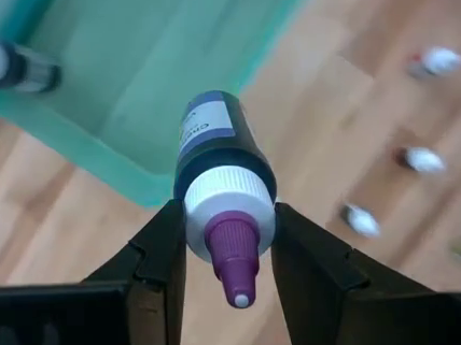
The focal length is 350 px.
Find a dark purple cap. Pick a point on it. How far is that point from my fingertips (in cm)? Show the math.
Where the fingertips would meet: pixel (239, 222), depth ≈ 11.0 cm
Dark purple cap: pixel (232, 233), depth ≈ 8.9 cm
Ahead = object depth - fingertip depth = 8.9 - 11.0 = -2.1 cm
Right of the fingertips ≈ -0.4 cm
Down from the fingertips ≈ -0.1 cm
Distance = √(ahead² + right² + down²) = √((-2.1)² + (-0.4)² + (-0.1)²) = 2.1 cm
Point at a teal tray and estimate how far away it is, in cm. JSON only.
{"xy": [157, 32], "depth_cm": 30.5}
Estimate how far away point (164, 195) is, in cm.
26.2
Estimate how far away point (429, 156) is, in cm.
28.4
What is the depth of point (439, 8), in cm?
30.2
